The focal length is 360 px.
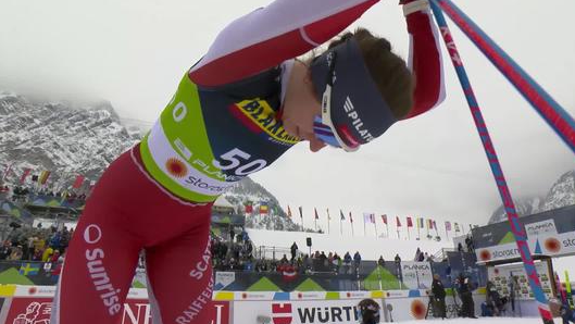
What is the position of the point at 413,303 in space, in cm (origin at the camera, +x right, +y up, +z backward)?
(587, -660, -1664)

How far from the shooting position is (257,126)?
1731mm

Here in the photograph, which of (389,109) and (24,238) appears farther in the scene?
(24,238)

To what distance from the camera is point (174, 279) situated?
2.13 metres

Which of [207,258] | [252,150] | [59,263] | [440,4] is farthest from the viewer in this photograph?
[59,263]

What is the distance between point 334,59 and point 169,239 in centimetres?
148

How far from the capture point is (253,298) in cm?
1293

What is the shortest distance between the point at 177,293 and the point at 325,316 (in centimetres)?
1330

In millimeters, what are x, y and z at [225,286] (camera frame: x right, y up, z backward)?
(-2306, -4631, -13452)

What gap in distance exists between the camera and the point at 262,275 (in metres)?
14.5

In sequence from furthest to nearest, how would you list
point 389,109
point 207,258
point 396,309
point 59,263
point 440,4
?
point 396,309 → point 59,263 → point 207,258 → point 389,109 → point 440,4

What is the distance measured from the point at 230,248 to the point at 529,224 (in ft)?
60.6

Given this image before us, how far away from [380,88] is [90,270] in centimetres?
160

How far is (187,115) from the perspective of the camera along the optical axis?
1.83 meters

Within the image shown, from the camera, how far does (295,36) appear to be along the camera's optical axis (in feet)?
4.19

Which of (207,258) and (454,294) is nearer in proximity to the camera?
(207,258)

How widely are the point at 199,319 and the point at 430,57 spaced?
6.43 feet

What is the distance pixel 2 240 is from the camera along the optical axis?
19088 millimetres

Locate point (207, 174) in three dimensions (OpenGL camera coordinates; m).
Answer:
(-0.43, -0.07, -1.94)

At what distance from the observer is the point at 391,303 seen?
16.0 meters

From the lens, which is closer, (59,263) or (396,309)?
(59,263)

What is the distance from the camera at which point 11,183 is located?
73.3 metres

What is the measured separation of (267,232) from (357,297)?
3327 centimetres
